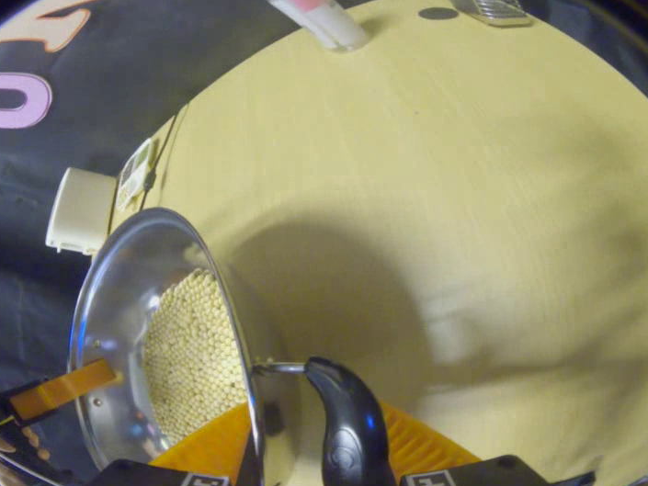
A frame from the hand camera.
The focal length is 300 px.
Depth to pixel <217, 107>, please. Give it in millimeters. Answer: 450mm.
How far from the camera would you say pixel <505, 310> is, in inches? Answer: 6.6in.
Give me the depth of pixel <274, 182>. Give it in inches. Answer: 12.4in.
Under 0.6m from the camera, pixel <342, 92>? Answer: Yes.
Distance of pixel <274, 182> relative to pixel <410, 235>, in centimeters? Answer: 16.7cm.
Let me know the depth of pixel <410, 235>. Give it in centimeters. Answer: 22.0cm.
